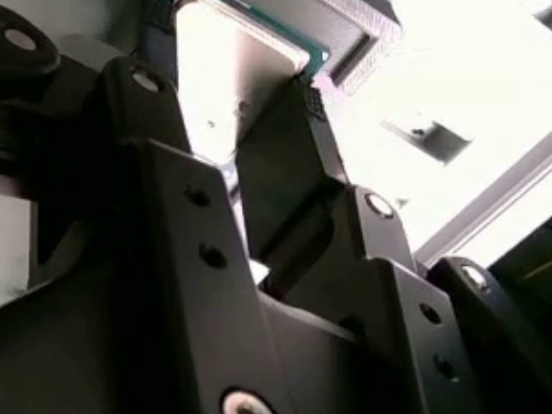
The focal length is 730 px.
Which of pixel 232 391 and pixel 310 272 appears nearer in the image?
pixel 232 391

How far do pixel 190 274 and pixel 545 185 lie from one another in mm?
146

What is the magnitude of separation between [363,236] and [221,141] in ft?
0.18

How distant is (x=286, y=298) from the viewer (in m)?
0.13

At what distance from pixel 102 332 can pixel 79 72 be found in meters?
0.06

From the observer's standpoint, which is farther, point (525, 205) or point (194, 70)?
point (525, 205)

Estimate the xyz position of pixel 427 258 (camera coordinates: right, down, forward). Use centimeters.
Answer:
(4.3, 1.5, 21.7)

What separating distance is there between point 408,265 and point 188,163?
44 millimetres

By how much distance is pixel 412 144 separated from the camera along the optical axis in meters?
0.19

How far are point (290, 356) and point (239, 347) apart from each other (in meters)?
0.02

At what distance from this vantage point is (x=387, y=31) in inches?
5.85

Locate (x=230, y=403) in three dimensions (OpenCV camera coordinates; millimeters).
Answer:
(-4, 19, 68)

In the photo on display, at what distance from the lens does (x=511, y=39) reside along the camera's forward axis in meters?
0.17

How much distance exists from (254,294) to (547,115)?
0.422ft

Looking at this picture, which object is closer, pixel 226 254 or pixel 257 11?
pixel 226 254

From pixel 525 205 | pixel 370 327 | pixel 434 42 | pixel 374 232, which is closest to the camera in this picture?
pixel 370 327

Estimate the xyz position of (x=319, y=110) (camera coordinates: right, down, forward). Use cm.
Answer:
(0.9, -2.0, 15.5)

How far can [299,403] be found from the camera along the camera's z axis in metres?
0.09

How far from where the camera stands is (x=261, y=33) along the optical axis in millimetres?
145

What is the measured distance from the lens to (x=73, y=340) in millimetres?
74

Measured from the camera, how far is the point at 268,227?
14.8 cm

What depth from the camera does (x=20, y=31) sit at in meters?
0.11

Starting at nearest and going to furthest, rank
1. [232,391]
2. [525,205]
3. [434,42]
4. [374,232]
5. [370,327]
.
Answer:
[232,391]
[370,327]
[374,232]
[434,42]
[525,205]
